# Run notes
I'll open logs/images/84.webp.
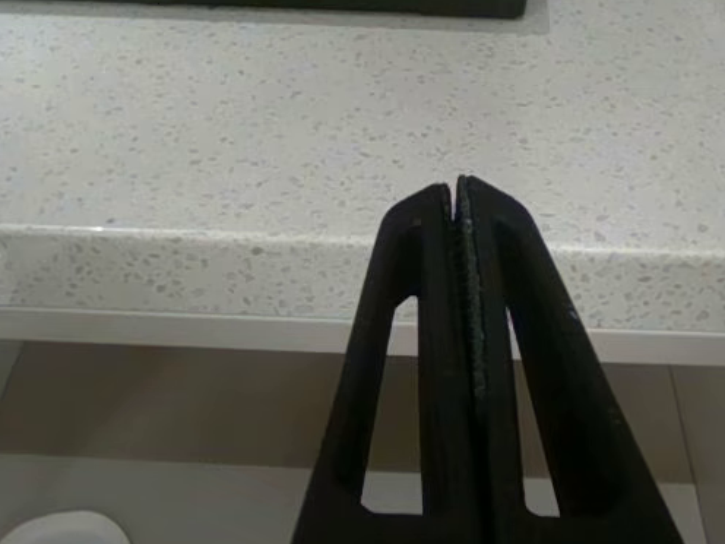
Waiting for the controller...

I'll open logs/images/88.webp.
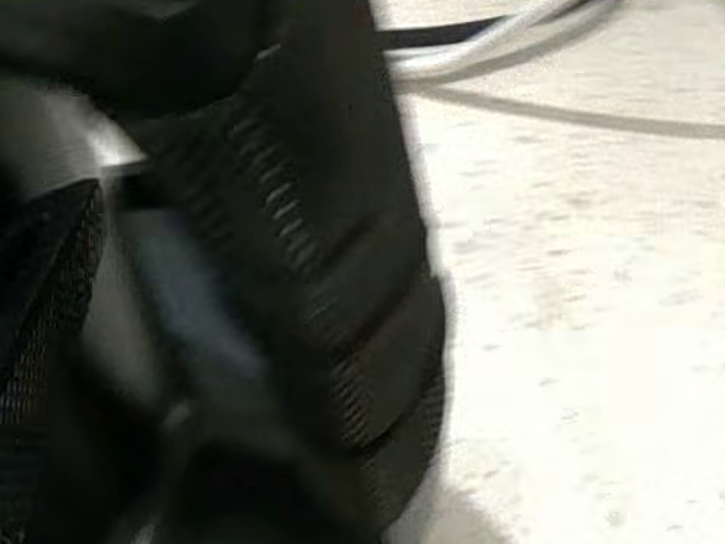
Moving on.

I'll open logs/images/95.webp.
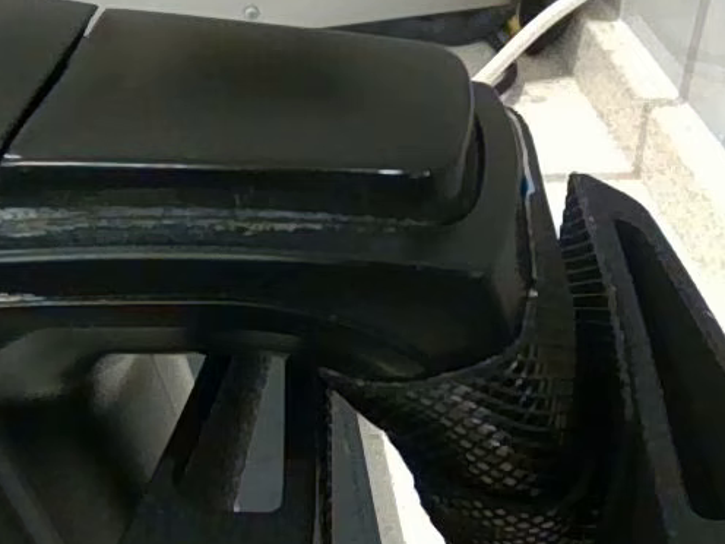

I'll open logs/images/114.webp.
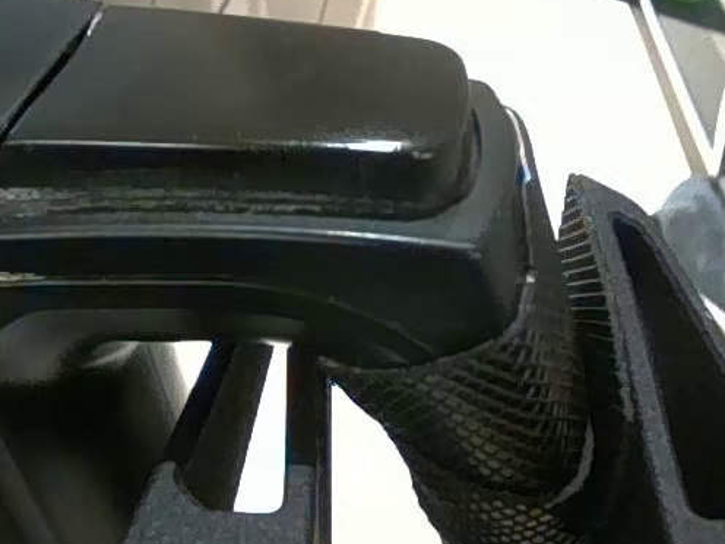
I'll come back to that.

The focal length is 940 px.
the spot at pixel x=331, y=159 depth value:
7 cm
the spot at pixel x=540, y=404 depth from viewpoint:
9 cm
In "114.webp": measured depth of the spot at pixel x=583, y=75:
71 cm
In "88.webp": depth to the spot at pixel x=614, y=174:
31 cm
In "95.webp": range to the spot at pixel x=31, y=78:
8 cm
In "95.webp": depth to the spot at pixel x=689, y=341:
10 cm
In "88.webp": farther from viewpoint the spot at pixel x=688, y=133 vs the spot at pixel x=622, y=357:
the spot at pixel x=688, y=133
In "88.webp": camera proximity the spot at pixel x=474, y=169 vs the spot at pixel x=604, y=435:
the spot at pixel x=604, y=435
